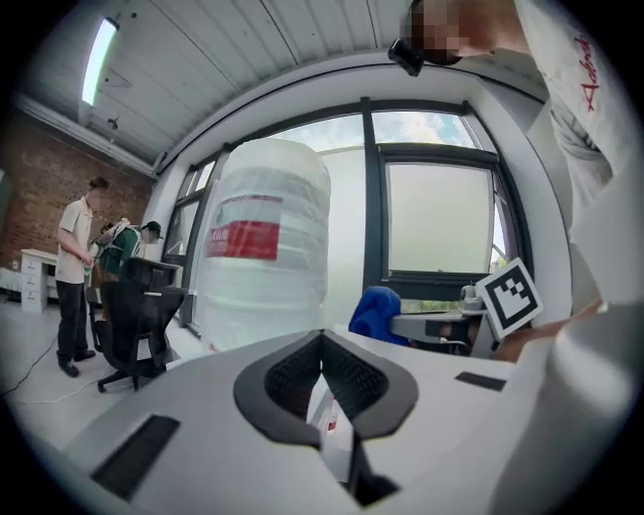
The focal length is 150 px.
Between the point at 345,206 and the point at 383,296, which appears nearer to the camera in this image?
the point at 383,296

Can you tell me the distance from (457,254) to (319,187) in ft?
2.89

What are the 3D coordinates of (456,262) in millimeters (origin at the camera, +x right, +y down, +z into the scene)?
(747, 33, 690)

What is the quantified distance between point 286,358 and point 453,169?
127.5 cm

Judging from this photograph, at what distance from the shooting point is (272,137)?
1.35 meters

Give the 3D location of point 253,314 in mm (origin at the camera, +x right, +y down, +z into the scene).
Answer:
(-92, 77, 185)

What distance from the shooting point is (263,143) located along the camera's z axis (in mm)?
232

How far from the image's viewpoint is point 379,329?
0.594ft

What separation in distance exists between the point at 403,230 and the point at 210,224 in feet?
2.88

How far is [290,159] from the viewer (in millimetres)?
235

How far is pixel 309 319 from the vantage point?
0.735 ft

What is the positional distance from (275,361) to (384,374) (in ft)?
0.16

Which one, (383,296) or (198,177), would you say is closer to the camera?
(383,296)

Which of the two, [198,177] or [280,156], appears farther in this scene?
[198,177]

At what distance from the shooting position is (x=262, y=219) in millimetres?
200

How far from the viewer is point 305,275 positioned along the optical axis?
0.23m

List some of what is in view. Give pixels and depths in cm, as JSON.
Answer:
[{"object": "cloth", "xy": [378, 310], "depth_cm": 19.1}, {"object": "bottle", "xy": [267, 241], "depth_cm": 19.9}]

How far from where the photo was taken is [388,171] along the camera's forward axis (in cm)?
86.8
